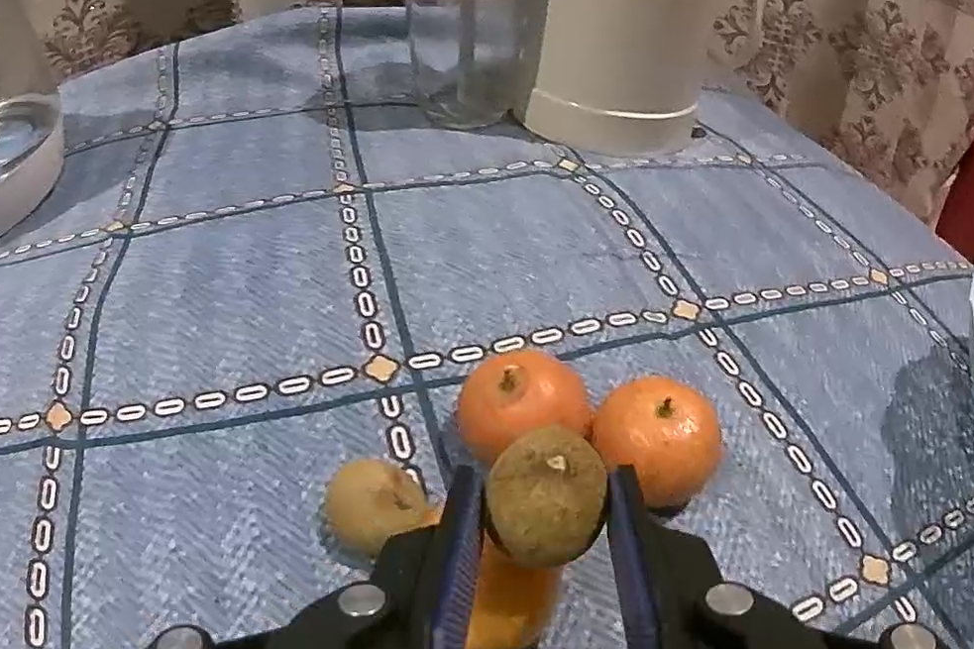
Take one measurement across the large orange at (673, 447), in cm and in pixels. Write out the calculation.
Actual size ≈ 3.8 cm
Edges: (612, 391), (707, 479)
Size in pixels = √((707 - 612)² + (479 - 391)²) = 129 px
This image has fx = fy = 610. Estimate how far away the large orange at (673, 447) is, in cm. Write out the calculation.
Depth = focal length · actual size / size in pixels = 610 · 3.8 / 129 = 18.0 cm
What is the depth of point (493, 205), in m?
0.294
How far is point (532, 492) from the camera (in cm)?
11.1
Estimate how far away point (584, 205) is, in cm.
30.1
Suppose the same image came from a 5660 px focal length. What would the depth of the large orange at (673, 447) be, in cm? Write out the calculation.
Depth = focal length · actual size / size in pixels = 5660 · 3.8 / 129 = 166.7 cm
